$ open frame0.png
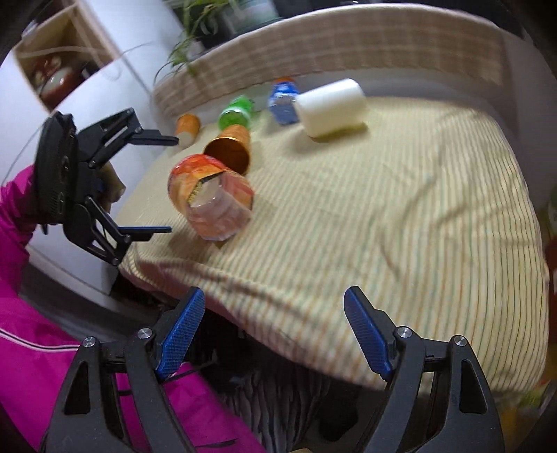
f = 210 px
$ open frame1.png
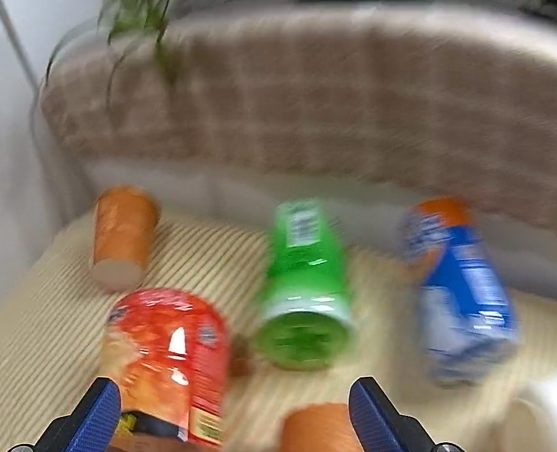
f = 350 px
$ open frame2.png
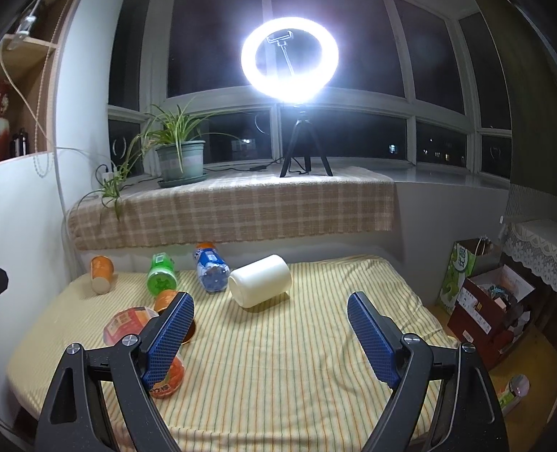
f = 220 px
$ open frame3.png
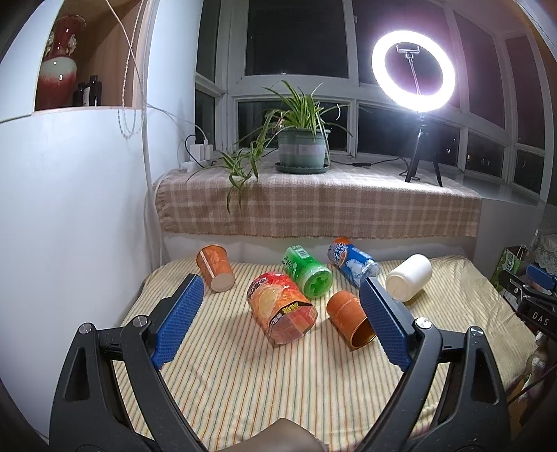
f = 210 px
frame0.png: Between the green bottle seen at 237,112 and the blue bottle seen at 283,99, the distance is 10 cm.
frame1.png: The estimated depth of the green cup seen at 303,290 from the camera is 20 cm.
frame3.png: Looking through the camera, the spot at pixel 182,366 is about 24 cm away.
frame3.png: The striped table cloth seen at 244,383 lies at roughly 23 cm from the camera.
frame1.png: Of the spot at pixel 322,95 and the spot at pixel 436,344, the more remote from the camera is the spot at pixel 322,95.
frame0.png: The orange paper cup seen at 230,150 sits 32 cm from the camera.
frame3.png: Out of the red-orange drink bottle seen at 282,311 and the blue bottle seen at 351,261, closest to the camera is the red-orange drink bottle.
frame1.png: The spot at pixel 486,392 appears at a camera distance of 19 cm.
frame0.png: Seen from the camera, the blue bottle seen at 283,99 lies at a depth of 32 cm.
